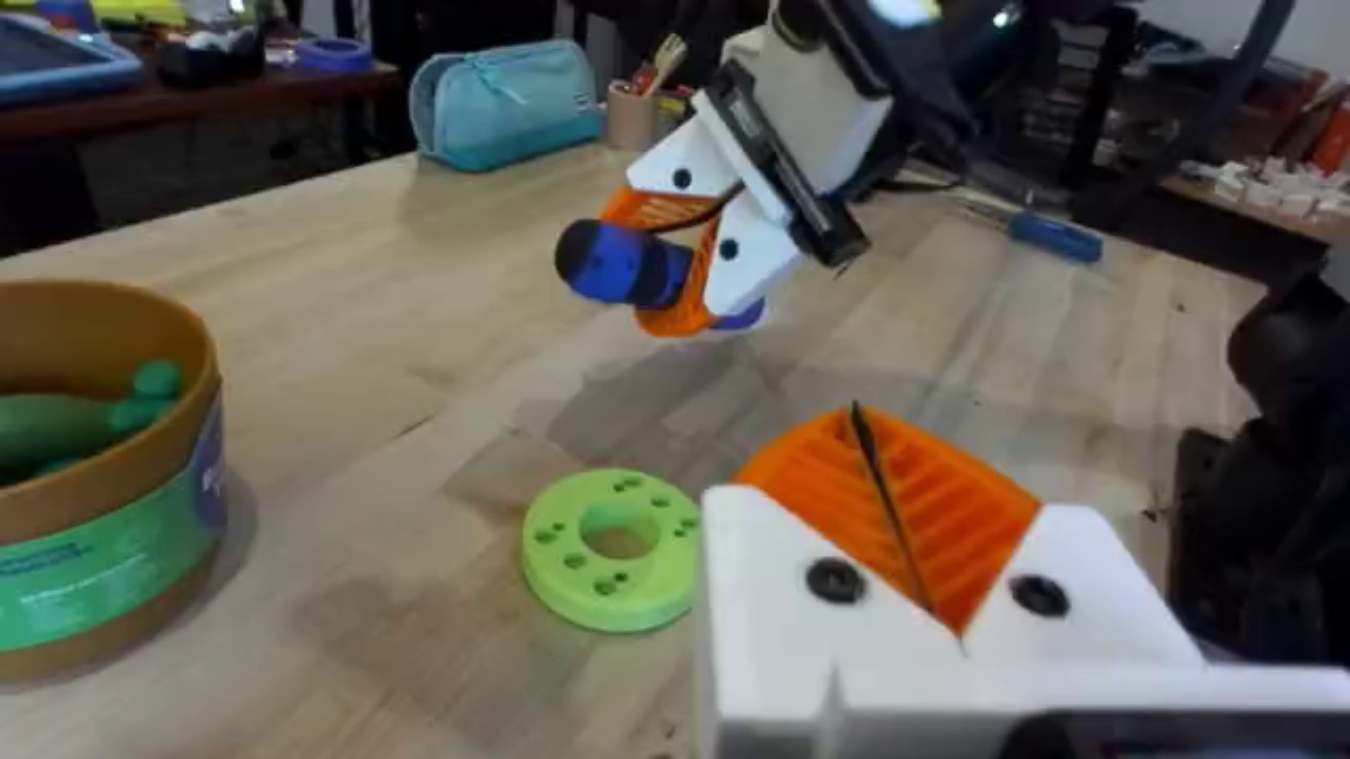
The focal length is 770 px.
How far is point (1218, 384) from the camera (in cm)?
60.0
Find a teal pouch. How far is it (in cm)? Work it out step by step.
Position in the image: (509, 98)
Edges: (497, 48), (512, 163)
Apparent size = sqrt((512 - 497)^2 + (163 - 48)^2) = 116 px
Physical size: about 10.5 cm
Depth = focal length * physical size / apparent size = 770 * 10.5 / 116 = 69.7 cm
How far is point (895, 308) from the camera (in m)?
0.624
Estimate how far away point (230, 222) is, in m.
0.575
